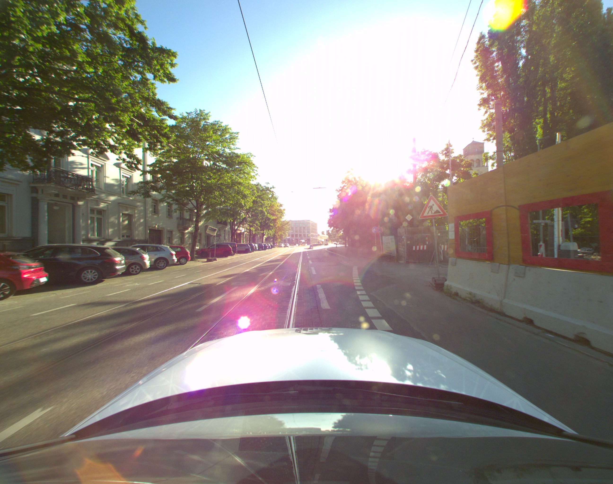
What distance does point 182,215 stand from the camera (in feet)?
96.0

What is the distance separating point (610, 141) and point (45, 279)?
14.4 meters

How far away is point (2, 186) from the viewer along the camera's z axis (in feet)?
38.5

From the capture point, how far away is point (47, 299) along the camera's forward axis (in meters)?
6.98

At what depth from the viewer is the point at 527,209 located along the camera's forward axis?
13.8 ft

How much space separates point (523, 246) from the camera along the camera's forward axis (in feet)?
14.3

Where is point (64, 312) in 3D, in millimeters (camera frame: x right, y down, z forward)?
(-5751, 1665, 5360)

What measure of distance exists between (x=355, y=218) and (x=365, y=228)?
2.49m

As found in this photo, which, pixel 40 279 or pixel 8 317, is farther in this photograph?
pixel 40 279

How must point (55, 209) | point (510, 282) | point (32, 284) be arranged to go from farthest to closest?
1. point (55, 209)
2. point (32, 284)
3. point (510, 282)

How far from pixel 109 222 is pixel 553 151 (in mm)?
24570

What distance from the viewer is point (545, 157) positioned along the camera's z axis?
3848 mm

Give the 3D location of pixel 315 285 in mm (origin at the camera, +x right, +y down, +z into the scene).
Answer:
(163, 1561, 8013)

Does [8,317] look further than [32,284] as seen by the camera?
No

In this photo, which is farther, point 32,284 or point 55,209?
point 55,209

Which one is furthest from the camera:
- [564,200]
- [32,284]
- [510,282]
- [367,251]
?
[367,251]

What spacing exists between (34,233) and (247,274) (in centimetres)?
1295

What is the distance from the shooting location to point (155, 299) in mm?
6504

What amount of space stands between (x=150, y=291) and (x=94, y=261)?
4436mm

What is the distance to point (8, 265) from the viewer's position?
23.3ft

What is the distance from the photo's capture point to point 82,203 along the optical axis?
15.5m

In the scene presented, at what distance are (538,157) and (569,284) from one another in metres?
2.13

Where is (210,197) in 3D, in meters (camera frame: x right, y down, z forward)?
(-8.61, -3.65, 19.62)
